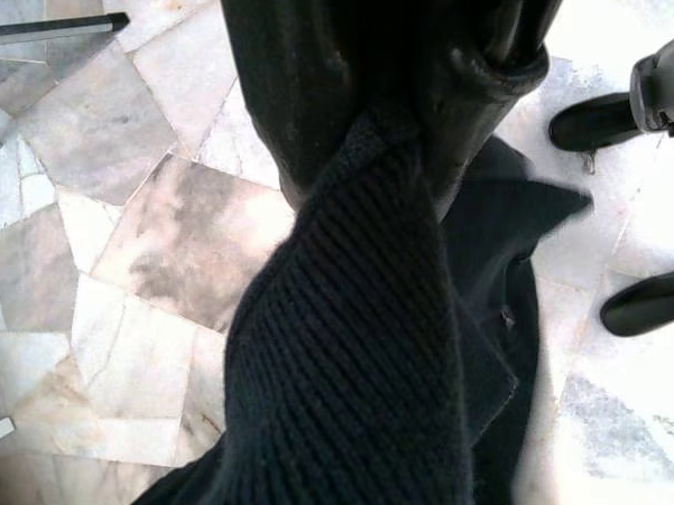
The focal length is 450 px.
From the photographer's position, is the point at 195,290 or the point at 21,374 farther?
the point at 21,374

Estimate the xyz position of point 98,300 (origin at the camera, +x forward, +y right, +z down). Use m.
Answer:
(0.926, -0.500, 0.101)

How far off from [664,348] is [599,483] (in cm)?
23.9

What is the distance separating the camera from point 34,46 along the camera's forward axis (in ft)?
2.88

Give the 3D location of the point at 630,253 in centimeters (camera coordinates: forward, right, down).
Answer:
(62.2, 41.5, 0.2)

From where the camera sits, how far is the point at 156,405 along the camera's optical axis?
924 millimetres

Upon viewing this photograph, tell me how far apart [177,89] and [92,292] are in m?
0.46

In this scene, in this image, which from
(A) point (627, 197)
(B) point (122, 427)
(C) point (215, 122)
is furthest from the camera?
(B) point (122, 427)

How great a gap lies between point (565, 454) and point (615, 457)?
0.07 m

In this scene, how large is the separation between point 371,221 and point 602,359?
28.93 inches

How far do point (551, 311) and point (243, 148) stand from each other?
569 millimetres

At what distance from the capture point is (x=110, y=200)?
880 millimetres

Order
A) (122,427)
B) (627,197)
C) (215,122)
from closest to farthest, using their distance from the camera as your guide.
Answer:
(627,197), (215,122), (122,427)

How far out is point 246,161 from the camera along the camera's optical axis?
784mm

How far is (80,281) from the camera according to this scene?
0.93 m

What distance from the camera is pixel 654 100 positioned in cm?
34.1

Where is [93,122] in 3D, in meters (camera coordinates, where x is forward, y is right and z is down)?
(0.865, -0.475, -0.254)

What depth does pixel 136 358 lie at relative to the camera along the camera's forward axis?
3.024 feet

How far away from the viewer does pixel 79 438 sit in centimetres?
100.1

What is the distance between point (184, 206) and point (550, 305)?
2.131 feet

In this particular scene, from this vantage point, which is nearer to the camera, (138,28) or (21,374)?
(138,28)

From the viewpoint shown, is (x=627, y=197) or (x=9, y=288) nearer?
(x=627, y=197)

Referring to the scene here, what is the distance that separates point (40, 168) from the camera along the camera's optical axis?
3.015ft
